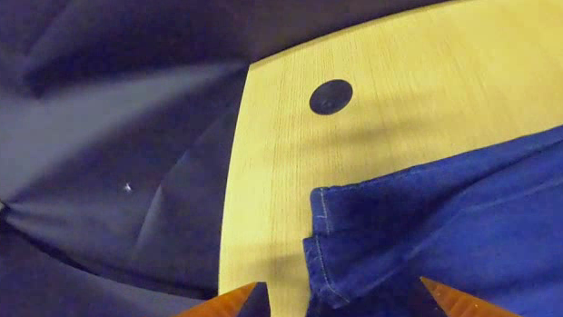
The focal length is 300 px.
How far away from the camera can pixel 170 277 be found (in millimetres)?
495

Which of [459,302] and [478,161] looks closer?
[459,302]

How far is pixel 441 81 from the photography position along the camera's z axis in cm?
25.4

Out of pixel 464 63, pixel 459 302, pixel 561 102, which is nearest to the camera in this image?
pixel 459 302

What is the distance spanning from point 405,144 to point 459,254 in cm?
12.3

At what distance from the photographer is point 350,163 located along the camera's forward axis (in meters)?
0.274

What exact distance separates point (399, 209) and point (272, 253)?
13.3cm

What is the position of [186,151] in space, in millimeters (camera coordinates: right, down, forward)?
(-176, -15, 516)

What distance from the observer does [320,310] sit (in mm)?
208

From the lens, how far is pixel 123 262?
47.5 centimetres

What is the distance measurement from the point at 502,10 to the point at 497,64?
11.5 cm

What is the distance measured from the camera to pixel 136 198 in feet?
1.666

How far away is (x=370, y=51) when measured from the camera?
0.323 meters

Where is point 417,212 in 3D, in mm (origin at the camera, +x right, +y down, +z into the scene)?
(107, 50, 209)

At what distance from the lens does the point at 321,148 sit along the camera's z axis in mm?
300

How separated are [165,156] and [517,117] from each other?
0.529m

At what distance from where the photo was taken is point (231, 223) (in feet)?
1.056

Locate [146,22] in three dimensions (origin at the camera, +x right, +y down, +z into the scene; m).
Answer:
(-0.178, -0.188, 0.300)

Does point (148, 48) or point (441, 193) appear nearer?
point (441, 193)

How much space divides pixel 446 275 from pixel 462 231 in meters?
0.041

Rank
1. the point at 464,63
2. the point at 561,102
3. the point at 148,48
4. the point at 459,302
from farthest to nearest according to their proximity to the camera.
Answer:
the point at 148,48 > the point at 464,63 > the point at 561,102 > the point at 459,302

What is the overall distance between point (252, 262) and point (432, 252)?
0.177m

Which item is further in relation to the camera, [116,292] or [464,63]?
[116,292]
